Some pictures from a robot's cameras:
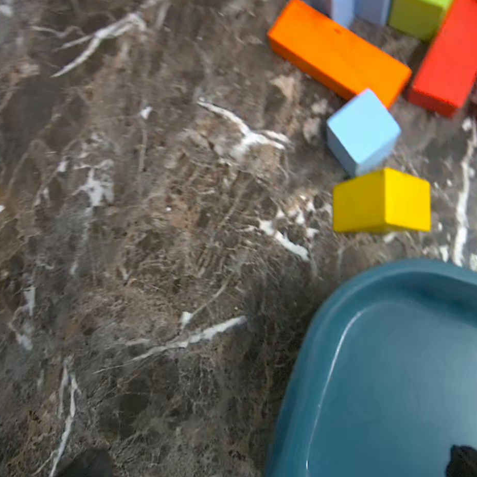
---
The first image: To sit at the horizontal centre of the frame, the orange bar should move left.
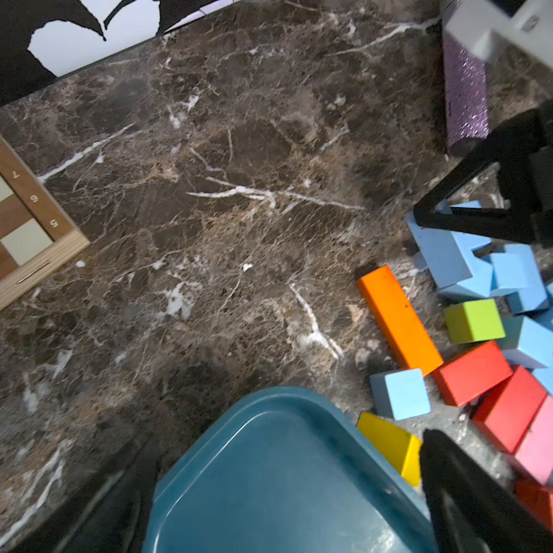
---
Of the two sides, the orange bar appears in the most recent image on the right.
